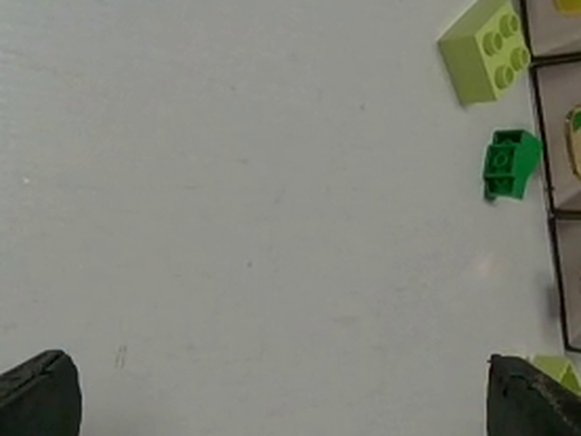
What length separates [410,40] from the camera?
1.131ft

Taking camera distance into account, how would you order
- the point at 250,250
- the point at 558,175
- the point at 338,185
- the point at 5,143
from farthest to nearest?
the point at 558,175
the point at 338,185
the point at 250,250
the point at 5,143

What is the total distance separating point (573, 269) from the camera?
425 mm

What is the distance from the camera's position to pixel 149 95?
25.4 cm

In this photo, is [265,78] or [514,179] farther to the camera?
[514,179]

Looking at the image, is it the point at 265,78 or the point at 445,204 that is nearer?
the point at 265,78

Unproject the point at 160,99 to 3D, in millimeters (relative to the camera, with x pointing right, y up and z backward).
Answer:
(-40, 36, -257)

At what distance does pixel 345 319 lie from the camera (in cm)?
31.8

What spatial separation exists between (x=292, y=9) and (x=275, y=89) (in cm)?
3.0

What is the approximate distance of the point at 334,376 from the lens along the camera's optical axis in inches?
12.36

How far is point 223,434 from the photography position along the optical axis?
0.275 metres

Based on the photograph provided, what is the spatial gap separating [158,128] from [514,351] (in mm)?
235

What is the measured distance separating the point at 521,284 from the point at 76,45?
10.29 inches

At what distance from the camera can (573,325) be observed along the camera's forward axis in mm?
433

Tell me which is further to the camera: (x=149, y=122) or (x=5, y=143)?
(x=149, y=122)

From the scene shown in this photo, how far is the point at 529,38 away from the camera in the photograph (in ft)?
1.337

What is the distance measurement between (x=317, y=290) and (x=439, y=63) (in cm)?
12.0

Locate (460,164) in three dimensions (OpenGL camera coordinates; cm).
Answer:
(7.6, 2.4, -37.1)

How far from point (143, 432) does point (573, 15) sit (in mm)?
274

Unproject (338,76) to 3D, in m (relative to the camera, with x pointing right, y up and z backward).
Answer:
(0.018, 0.053, -0.314)

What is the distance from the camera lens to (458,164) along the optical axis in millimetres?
371

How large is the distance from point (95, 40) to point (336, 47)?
10.4 centimetres

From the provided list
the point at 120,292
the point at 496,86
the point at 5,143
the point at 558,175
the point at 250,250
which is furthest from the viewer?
the point at 558,175
